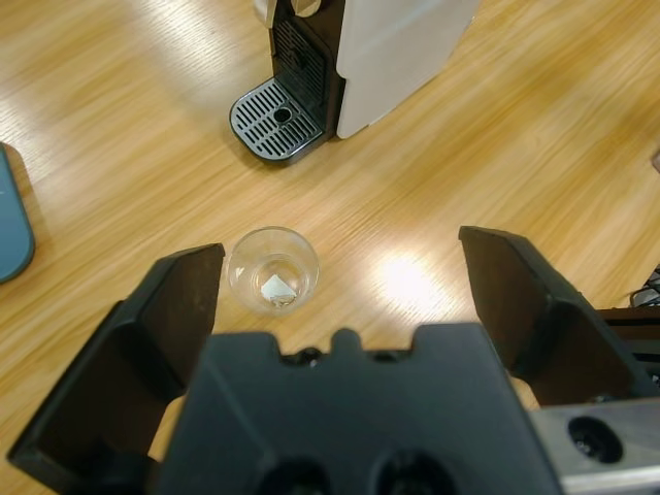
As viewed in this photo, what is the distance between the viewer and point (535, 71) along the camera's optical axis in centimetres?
42.1

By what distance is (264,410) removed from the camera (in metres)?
0.049

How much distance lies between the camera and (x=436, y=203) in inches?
14.24

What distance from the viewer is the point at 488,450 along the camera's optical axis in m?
0.043

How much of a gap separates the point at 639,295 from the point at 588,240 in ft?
0.313

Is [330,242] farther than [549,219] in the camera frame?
No

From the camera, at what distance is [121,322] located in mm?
73

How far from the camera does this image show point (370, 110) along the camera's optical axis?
13.34 inches

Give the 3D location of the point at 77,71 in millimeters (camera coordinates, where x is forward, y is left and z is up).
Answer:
(329, 287, 217)

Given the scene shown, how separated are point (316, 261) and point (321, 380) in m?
0.273

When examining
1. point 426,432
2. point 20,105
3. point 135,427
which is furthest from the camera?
point 20,105

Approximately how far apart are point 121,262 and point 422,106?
1.261 ft

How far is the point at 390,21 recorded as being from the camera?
0.759 feet

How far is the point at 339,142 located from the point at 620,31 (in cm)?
52.2

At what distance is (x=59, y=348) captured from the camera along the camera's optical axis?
0.280m

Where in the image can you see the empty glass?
(273,269)

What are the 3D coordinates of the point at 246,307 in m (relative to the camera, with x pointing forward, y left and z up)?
(0.311, 0.091, -0.041)

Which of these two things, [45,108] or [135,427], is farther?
[45,108]
